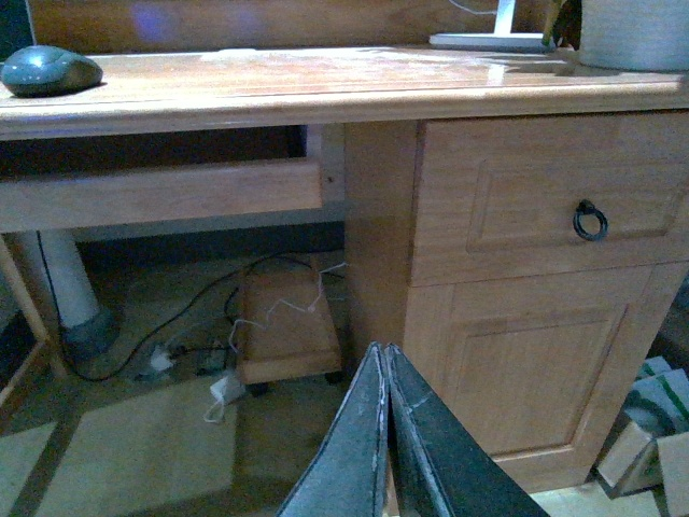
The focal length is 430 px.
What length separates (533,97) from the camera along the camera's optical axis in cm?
39.6

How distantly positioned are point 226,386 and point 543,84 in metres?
0.99

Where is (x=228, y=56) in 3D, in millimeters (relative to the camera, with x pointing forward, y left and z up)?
(676, 184, 329)

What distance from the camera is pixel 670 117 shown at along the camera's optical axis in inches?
17.36

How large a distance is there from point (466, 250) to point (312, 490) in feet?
1.51

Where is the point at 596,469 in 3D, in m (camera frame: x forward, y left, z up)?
(0.867, -0.515, -0.420)

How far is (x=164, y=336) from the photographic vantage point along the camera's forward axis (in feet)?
4.32

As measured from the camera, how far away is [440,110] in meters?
0.39

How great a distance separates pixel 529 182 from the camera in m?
0.46

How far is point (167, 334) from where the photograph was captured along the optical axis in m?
1.33

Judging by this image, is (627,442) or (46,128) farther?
(627,442)

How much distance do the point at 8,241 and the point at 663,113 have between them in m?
1.24

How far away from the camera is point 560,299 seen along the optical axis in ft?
1.85

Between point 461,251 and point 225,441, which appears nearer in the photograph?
point 461,251

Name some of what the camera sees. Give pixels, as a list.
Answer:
- wooden box (286, 329)
- ring-pull drawer (590, 220)

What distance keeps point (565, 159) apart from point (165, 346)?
117.8 centimetres

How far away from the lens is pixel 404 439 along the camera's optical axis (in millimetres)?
78

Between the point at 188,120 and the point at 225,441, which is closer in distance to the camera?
the point at 188,120
